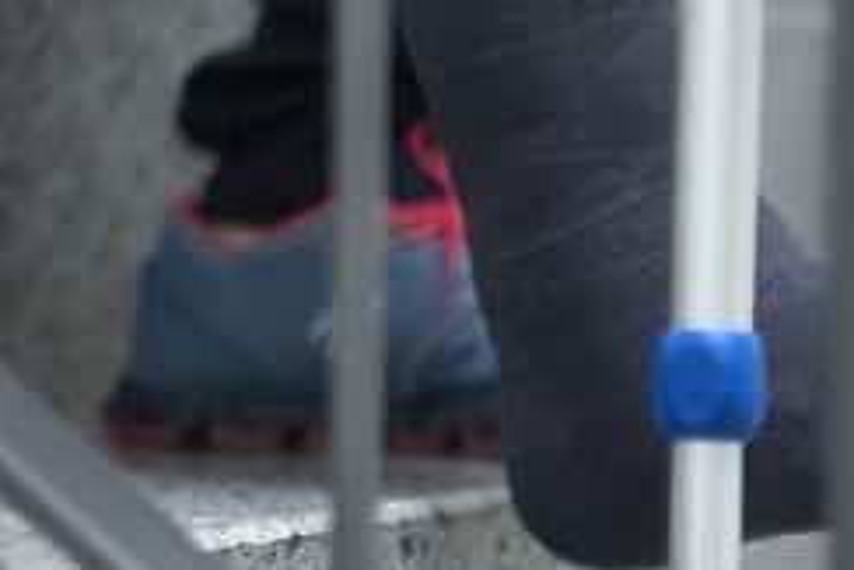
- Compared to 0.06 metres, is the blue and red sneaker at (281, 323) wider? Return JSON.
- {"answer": true}
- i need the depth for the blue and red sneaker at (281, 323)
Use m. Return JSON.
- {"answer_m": 2.35}
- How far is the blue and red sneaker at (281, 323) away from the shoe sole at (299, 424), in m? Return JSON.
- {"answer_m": 0.05}
